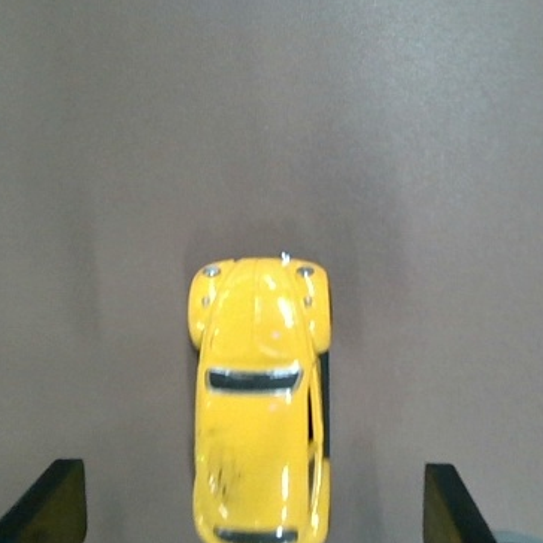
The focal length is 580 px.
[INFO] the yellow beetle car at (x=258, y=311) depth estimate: 171 millimetres
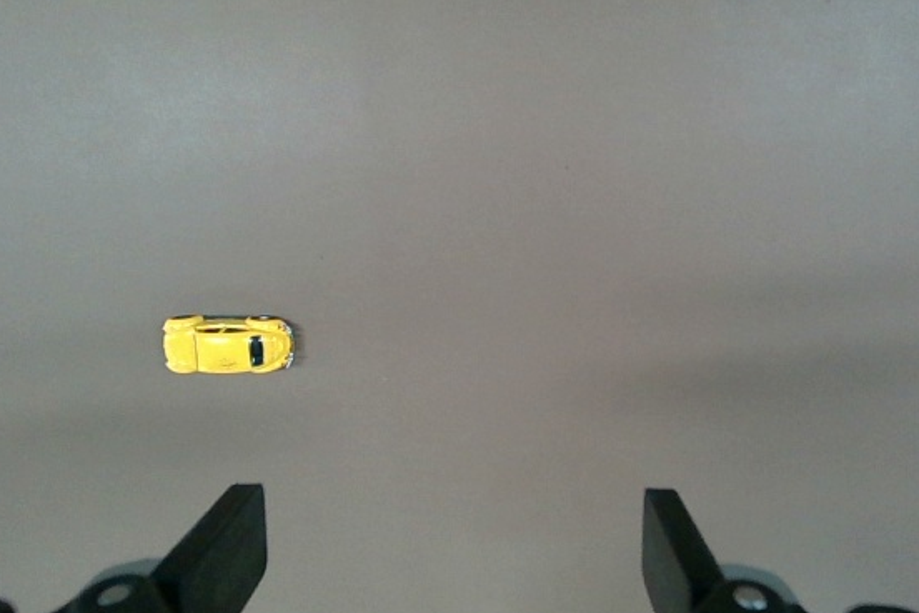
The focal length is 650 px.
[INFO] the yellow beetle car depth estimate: 518 millimetres
